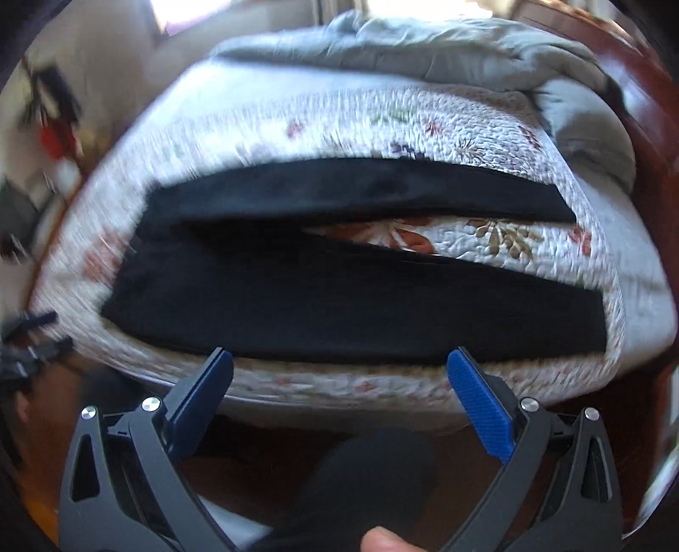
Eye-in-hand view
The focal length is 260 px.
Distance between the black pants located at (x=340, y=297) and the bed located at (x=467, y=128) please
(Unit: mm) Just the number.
435
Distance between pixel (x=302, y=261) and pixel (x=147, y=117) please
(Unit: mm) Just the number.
985
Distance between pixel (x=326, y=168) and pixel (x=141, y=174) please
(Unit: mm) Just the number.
445
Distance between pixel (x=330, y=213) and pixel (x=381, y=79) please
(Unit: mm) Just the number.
534
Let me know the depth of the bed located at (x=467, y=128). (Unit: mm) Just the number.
414
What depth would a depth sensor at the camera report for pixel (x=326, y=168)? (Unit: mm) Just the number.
361
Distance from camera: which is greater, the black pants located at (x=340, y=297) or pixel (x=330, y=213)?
pixel (x=330, y=213)
